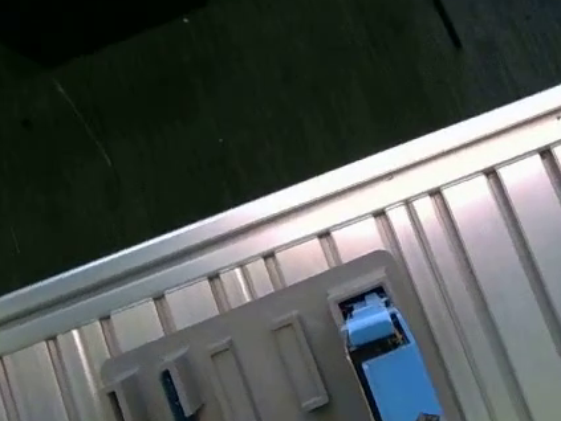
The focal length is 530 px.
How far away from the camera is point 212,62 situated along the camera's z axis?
1.017 metres

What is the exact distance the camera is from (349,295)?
0.298 m

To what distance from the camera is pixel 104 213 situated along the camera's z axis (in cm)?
103.7

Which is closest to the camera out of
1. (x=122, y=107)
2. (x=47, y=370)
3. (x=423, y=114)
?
(x=47, y=370)

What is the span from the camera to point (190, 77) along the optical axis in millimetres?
1023

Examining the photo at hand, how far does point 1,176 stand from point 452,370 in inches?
39.46

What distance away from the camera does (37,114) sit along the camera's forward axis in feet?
3.521

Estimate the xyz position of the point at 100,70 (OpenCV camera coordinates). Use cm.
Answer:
(-35.1, -27.5, 105.7)

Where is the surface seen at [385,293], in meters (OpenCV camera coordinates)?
(0.061, 0.048, 0.303)

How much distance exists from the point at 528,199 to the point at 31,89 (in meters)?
1.023

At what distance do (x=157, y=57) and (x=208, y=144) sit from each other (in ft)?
0.672

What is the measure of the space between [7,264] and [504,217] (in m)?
0.994

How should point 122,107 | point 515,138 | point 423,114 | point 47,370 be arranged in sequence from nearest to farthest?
point 515,138 → point 47,370 → point 423,114 → point 122,107

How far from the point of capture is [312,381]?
0.326 m

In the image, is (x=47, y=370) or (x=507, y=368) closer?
(x=507, y=368)

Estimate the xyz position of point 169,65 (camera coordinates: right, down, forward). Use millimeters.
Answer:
(-214, -282, 1032)

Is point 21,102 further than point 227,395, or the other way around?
point 21,102

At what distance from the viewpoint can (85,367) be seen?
353mm

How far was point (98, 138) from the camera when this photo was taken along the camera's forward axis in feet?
3.438

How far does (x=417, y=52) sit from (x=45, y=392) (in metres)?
0.833

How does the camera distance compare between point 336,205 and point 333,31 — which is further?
point 333,31

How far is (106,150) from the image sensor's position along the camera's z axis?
1.043 m

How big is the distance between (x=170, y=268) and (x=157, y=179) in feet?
2.284
